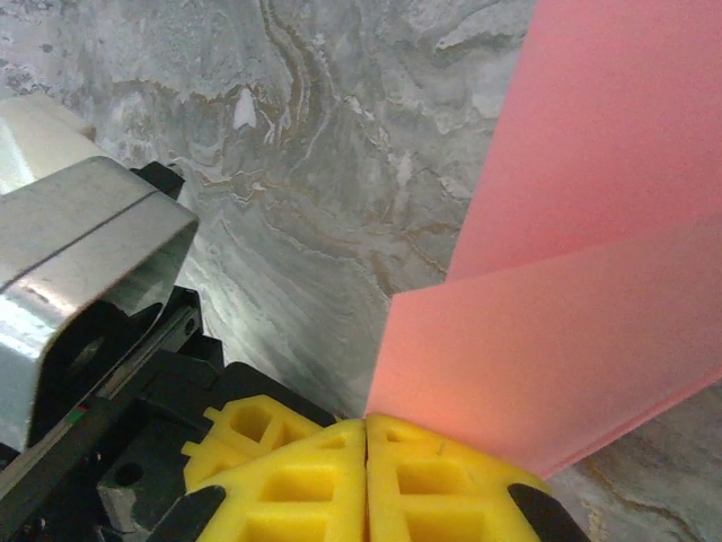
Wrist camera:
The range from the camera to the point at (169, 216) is 3 in.
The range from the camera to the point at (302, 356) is 7 in.
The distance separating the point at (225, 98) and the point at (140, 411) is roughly 6 in.
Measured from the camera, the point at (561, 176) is 4 in away.
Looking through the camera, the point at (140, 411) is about 5 in away.
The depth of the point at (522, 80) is 4 in.
